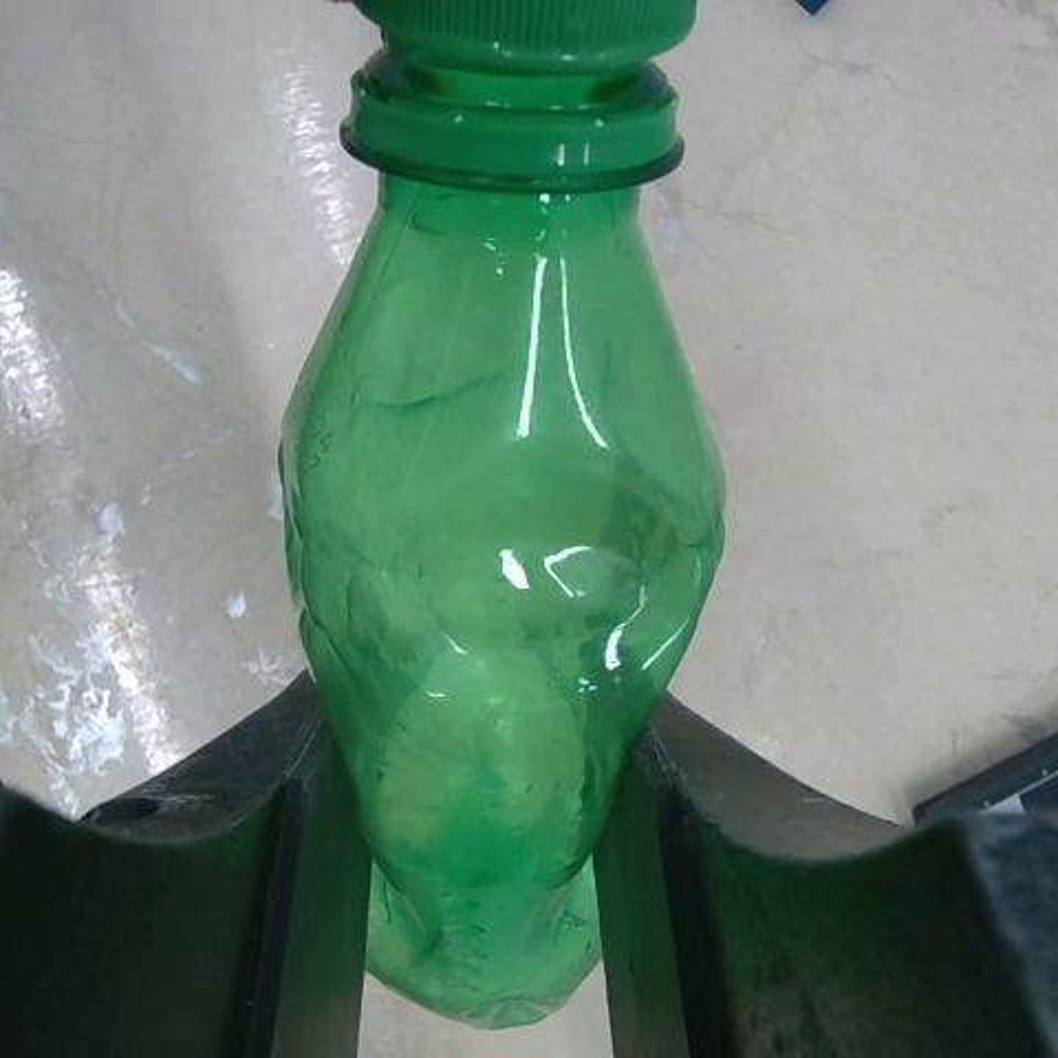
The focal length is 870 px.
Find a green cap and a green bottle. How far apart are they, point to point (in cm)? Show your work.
Green cap: pixel (587, 34), depth ≈ 6.7 cm
Green bottle: pixel (503, 472), depth ≈ 8.3 cm
Gap in the image plane ≈ 3.4 cm
Depth gap = 8.3 − 6.7 = 1.6 cm
Total distance = √(gap in the image plane² + depth gap²) = √(3.4² + 1.6²) = 3.8 cm
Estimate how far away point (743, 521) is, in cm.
40.4
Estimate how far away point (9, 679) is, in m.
0.34
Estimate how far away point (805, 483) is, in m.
0.41
